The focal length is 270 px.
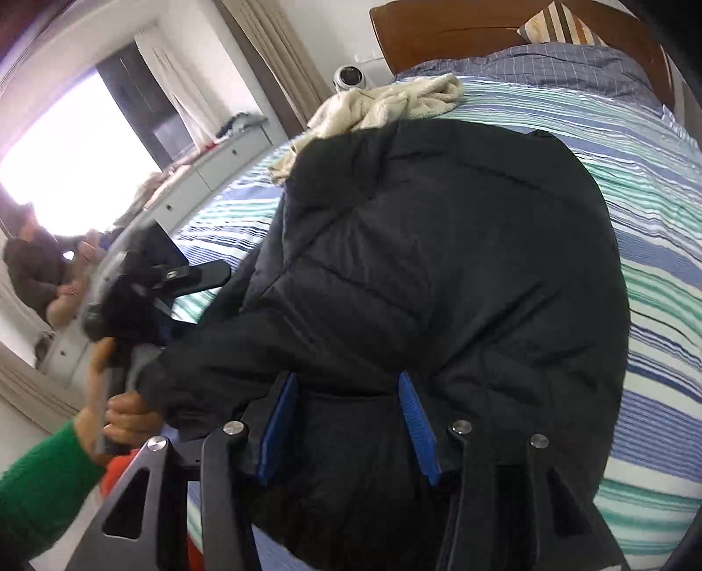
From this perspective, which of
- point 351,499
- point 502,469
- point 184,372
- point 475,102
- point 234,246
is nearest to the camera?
point 502,469

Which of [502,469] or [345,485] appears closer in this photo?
[502,469]

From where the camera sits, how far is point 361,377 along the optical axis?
123 millimetres

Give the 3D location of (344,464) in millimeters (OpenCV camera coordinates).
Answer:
(-3, 67, 100)

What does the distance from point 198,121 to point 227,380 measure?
2.50 m

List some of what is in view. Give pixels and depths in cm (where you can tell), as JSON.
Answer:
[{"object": "striped bedspread", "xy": [649, 246]}, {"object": "cream towel", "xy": [386, 106], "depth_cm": 49.7}, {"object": "black puffer jacket", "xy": [439, 272], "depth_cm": 13.2}, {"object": "wooden headboard", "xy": [460, 31]}]

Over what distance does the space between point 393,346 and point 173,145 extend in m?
2.67

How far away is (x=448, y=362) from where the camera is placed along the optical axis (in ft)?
0.40

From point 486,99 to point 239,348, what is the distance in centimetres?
88.2

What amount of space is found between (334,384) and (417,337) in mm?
45

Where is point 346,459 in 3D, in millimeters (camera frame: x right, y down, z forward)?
(-2, 66, 101)

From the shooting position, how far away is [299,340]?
129 mm

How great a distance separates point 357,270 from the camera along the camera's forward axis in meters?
0.14

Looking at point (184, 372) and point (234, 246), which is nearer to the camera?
point (184, 372)

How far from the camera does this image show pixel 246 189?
58.2 cm

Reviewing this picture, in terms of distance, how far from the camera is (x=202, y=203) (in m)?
1.45

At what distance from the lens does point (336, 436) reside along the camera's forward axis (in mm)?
108

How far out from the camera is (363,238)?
14.6 cm
